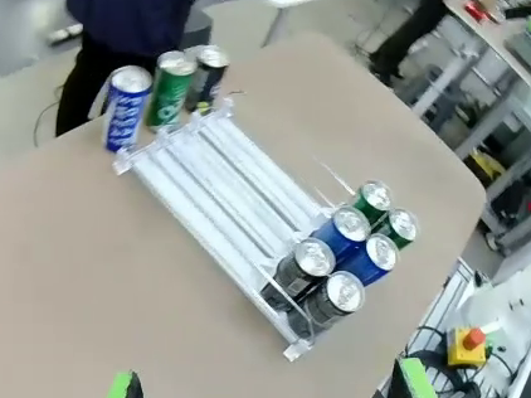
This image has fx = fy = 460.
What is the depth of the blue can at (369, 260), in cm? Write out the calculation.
Physical size ≈ 4.5 cm
Endpoints: (359, 249), (383, 275)
Apparent size = √((383 - 359)² + (275 - 249)²) = 35 px
Distance = focal length · physical size / apparent size = 460 · 4.5 / 35 = 59.1 cm
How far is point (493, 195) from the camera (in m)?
2.135
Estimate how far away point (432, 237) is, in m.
0.827
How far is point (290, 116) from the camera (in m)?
0.841
